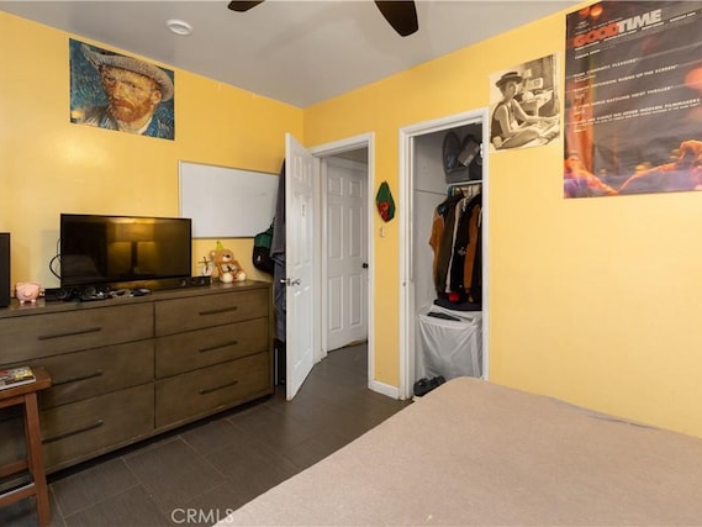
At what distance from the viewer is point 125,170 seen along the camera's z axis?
2.53m

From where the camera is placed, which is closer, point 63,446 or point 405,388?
point 63,446

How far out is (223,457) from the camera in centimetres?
208

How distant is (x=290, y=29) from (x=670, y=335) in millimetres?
2616

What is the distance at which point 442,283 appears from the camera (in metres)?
3.09

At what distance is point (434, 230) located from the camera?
10.3 feet

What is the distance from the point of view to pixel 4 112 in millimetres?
2107

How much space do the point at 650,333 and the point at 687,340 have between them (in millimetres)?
136

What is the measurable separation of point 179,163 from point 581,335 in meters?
2.88

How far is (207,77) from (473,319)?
2.75m

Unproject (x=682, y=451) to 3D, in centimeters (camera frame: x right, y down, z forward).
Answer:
(95, 54, 102)

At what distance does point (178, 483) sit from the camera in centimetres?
186

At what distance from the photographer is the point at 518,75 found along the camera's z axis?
2.14 m

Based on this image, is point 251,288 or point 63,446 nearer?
point 63,446

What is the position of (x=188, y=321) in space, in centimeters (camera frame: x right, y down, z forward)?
(-102, 36, 234)

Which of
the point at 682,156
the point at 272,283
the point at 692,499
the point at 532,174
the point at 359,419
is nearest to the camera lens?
the point at 692,499

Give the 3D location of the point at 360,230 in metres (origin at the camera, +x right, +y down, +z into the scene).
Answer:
(0.12, -0.39, 4.34)

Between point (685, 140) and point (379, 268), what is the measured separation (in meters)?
1.94

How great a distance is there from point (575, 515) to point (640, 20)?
216cm

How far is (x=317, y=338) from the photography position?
149 inches

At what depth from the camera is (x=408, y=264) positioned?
279 centimetres

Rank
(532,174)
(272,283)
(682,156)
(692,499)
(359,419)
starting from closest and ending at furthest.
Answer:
(692,499)
(682,156)
(532,174)
(359,419)
(272,283)

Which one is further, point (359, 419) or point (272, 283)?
point (272, 283)
